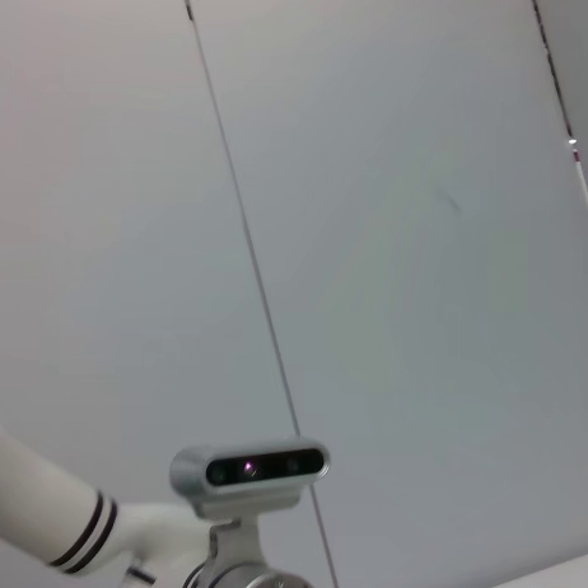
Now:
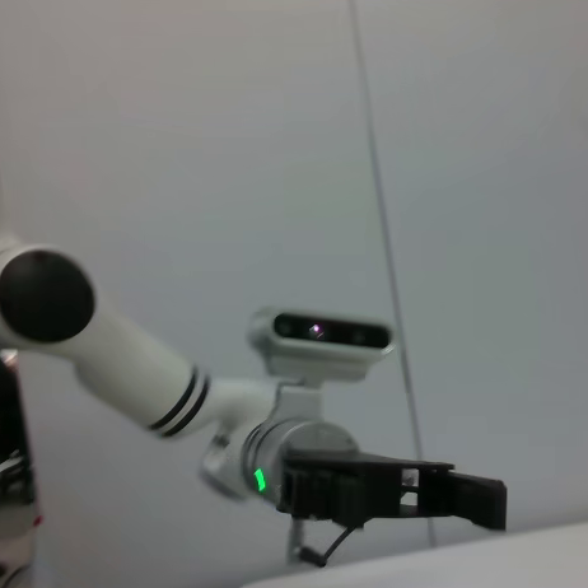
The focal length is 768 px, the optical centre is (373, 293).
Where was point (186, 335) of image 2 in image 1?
[73, 452]
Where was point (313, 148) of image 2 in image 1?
[190, 249]
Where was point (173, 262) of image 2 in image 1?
[54, 379]
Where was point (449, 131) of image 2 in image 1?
[322, 222]
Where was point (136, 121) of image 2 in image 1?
[4, 240]
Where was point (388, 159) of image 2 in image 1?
[266, 253]
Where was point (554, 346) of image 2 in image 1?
[445, 416]
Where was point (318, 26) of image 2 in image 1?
[184, 133]
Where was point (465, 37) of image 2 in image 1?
[327, 134]
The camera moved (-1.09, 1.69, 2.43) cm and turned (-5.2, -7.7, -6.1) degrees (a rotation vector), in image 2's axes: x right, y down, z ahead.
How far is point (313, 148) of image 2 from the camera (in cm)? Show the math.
Match in image 1: (190, 249)
Lens distortion: small
Without the rotation = (190, 249) rotated by (5.2, 7.7, 6.1) degrees = (304, 167)
Parallax in y = 167 - 148 = 19 px
Pixels from centre = 167 - 293 = -126 px
Depth = (focal length · move down - pixels from centre · move ahead) / parallax = (768 · 1.69 - (-126) · 2.43) / 19 = (1297.92 - (-306.18)) / 19 = 1604.1 / 19 = 84.4 cm
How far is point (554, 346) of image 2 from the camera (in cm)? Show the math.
Match in image 1: (445, 416)
Lens distortion: small
Without the rotation = (445, 416) rotated by (5.2, 7.7, 6.1) degrees = (540, 360)
Parallax in x = 540 - 554 = -14 px
Pixels from centre = 540 - 373 = 167 px
Depth = (focal length · move right - pixels from centre · move ahead) / parallax = (768 · (-1.09) - 167 · 2.43) / (-14) = (-837.12 - 405.81) / (-14) = -1242.93 / (-14) = 88.8 cm
